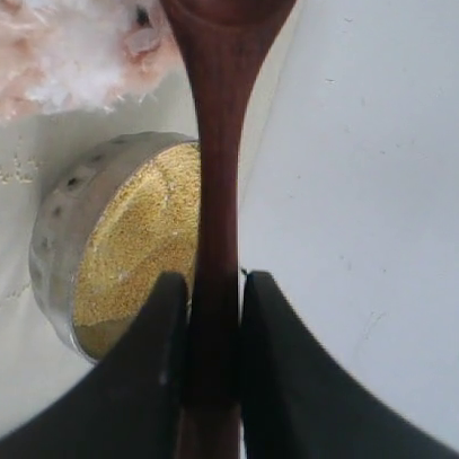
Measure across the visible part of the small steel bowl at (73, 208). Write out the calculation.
Real size ≈ 10.9 cm
Edge pixels: (51, 323), (135, 134)
Size in the image = sqrt((135 - 51)^2 + (323 - 134)^2) = 207 px
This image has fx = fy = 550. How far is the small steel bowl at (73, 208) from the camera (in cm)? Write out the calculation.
Distance = focal length * real size / size in the image = 550 * 10.9 / 207 = 29.0 cm
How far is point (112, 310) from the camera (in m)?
0.342
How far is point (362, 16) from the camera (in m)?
0.477
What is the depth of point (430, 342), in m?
0.455
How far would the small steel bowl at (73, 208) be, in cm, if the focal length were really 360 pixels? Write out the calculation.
Distance = focal length * real size / size in the image = 360 * 10.9 / 207 = 19.0 cm
